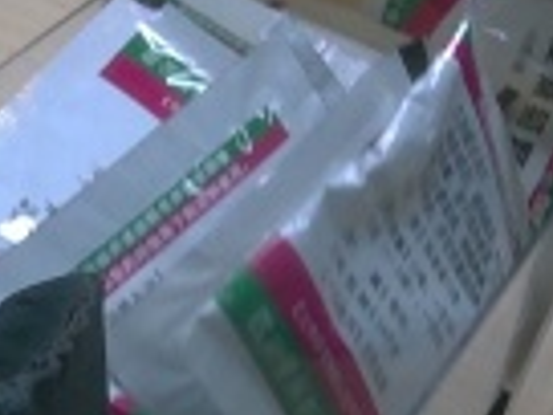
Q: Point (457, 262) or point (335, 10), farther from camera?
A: point (335, 10)
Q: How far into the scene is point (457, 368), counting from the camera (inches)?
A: approx. 6.4 in
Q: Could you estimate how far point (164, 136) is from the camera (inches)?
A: approx. 6.0 in
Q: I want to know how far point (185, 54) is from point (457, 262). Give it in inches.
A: approx. 2.9 in
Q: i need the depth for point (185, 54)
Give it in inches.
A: approx. 7.6 in
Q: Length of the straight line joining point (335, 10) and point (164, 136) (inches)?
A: approx. 4.2 in
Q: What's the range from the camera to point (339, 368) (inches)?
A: approx. 5.7 in
